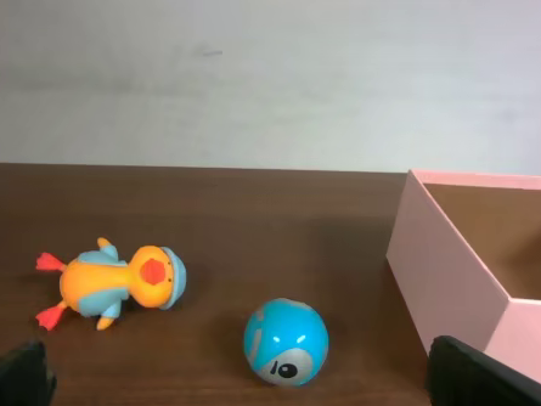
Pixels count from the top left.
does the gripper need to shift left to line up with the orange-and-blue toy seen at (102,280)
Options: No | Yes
Yes
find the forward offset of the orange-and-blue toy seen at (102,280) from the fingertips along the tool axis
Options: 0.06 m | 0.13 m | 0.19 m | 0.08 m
0.19 m
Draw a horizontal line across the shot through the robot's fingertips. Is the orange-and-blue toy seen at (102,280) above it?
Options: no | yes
yes
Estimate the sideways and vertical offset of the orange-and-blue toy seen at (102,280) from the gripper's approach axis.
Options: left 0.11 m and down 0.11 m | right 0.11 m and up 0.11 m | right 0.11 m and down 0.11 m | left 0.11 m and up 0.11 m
left 0.11 m and down 0.11 m
